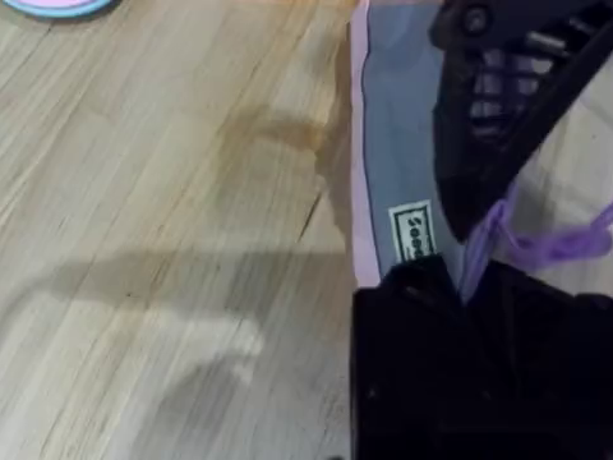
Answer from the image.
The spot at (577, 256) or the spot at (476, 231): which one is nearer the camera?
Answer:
The spot at (476, 231).
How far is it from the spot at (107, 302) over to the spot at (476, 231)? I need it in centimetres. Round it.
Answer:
18 cm.
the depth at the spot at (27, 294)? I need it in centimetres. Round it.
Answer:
24 cm.
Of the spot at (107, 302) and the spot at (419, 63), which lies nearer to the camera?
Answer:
The spot at (419, 63).
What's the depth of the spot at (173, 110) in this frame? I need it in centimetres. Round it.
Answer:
27 cm.
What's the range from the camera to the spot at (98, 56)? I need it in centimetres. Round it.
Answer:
27 cm.
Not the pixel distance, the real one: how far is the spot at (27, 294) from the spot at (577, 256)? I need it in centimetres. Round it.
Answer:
31 cm.
